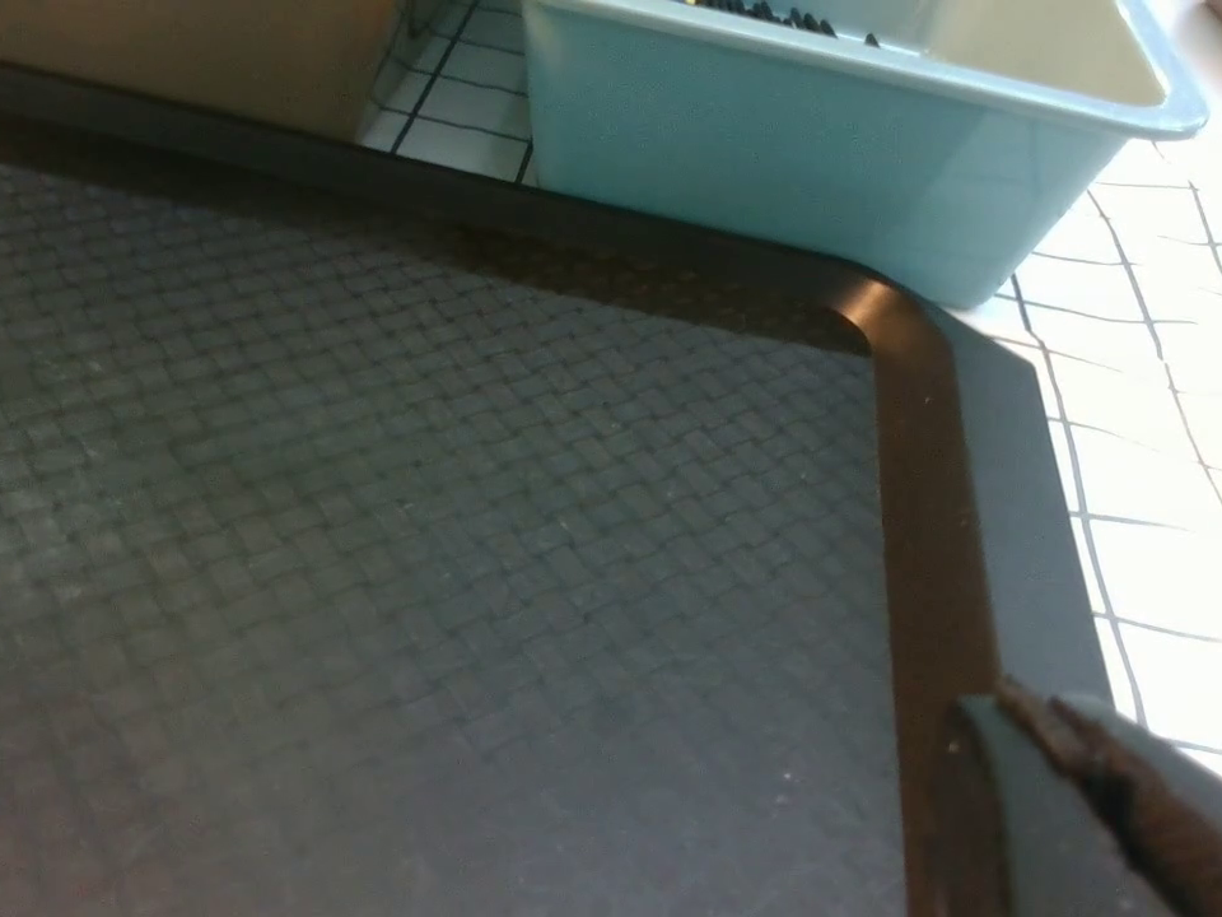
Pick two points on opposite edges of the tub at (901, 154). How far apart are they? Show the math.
Real size ≈ 16.0 cm
Edge pixels: (536, 152), (1114, 152)
Size in the image = 1114 - 536 = 578 px
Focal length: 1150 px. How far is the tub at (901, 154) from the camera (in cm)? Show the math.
Depth = focal length * real size / size in the image = 1150 * 16.0 / 578 = 31.8 cm
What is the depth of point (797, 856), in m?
0.210
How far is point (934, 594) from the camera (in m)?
0.249
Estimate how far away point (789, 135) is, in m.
0.327
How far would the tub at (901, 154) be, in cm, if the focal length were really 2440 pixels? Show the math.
Depth = focal length * real size / size in the image = 2440 * 16.0 / 578 = 67.5 cm
